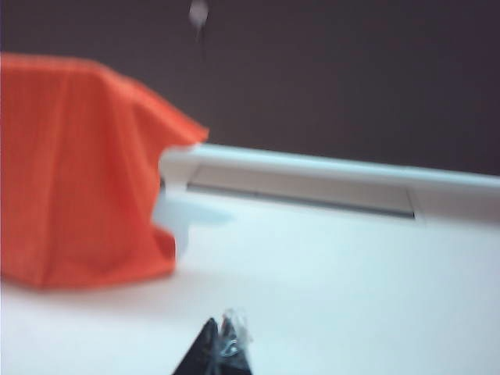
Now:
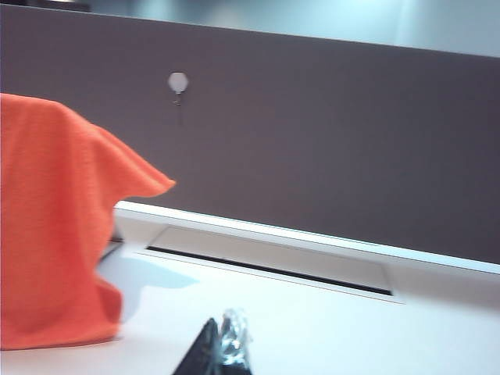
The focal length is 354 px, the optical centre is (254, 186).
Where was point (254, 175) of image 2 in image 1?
[280, 109]
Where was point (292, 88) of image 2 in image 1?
[317, 14]
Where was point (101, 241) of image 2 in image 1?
[152, 195]
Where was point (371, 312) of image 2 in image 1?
[396, 236]
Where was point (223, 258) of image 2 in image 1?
[256, 192]
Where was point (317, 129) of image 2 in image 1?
[344, 57]
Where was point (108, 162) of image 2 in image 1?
[147, 121]
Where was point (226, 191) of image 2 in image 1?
[254, 126]
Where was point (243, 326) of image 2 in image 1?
[281, 256]
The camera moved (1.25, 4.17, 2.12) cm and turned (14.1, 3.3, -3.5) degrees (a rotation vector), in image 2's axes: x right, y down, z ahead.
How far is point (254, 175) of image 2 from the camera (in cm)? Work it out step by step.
Match in image 1: (280, 109)
Lens distortion: small
Without the rotation = (280, 109) rotated by (-14.1, -3.3, 3.5) degrees = (261, 198)
Disparity in y = 198 − 175 = 23 px
Pixels from centre = 198 − 186 = 12 px
Depth = (focal length × move down − pixels from centre × move ahead) ÷ disparity = (354 × 4.17 − 12 × 2.12) ÷ 23 = (1476.18 − 25.44) ÷ 23 = 1450.74 ÷ 23 = 63.1 cm
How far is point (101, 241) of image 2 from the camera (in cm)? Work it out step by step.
Match in image 1: (152, 195)
Lens distortion: small
Without the rotation = (152, 195) rotated by (-14.1, -3.3, 3.5) degrees = (122, 278)
Disparity in y = 278 − 241 = 37 px
Pixels from centre = 278 − 186 = 92 px
Depth = (focal length × move down − pixels from centre × move ahead) ÷ disparity = (354 × 4.17 − 92 × 2.12) ÷ 37 = (1476.18 − 195.04) ÷ 37 = 1281.14 ÷ 37 = 34.6 cm
